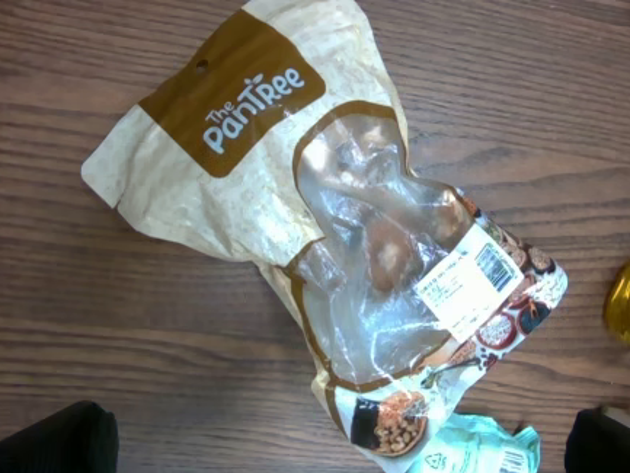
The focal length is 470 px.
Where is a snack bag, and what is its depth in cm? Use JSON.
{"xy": [250, 168], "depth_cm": 20.0}
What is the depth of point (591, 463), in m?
0.09
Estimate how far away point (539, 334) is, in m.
0.28
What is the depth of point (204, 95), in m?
0.21
